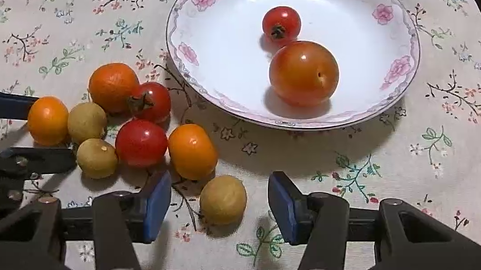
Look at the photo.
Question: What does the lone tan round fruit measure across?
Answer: Roughly 2.4 cm.

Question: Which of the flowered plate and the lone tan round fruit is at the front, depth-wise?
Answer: The lone tan round fruit.

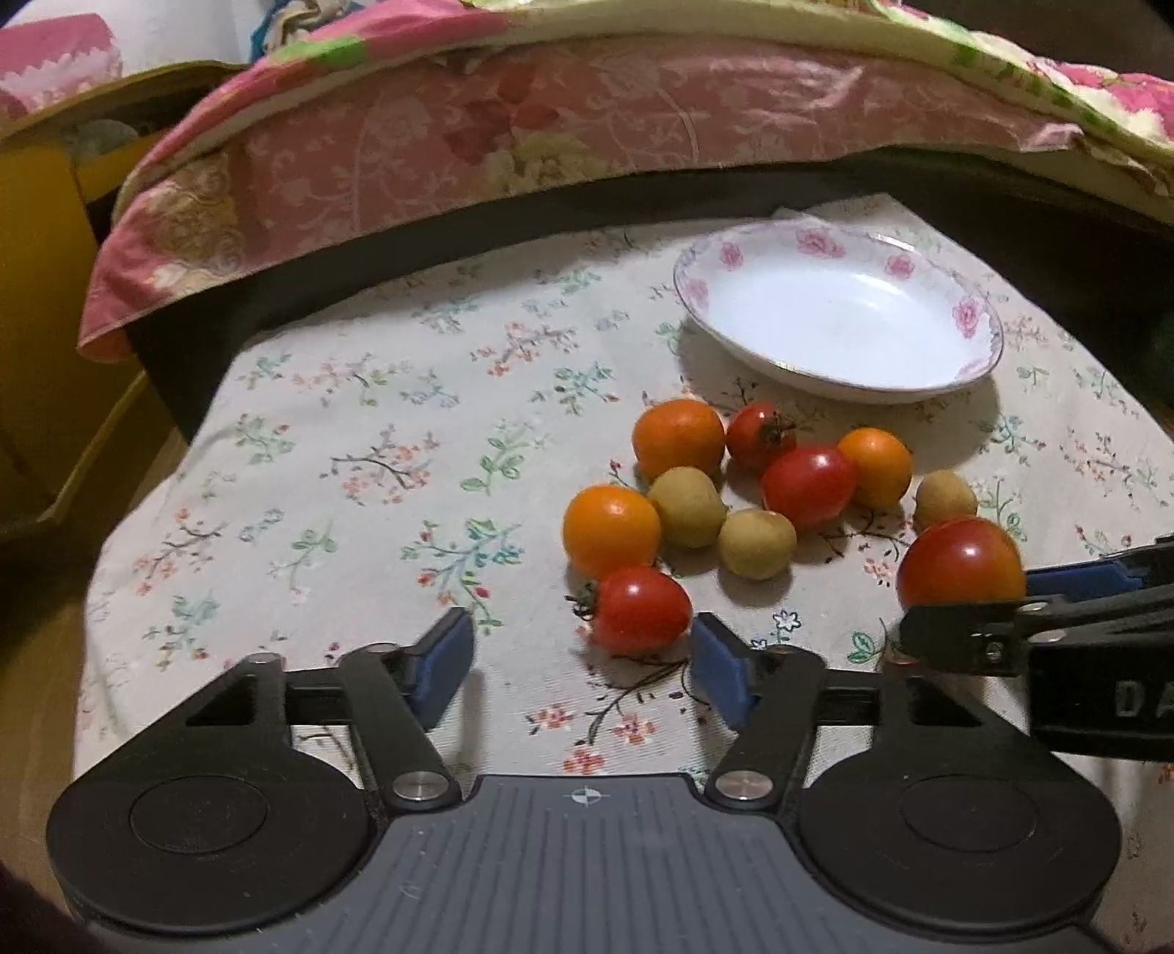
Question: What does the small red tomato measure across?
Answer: Roughly 2.9 cm.

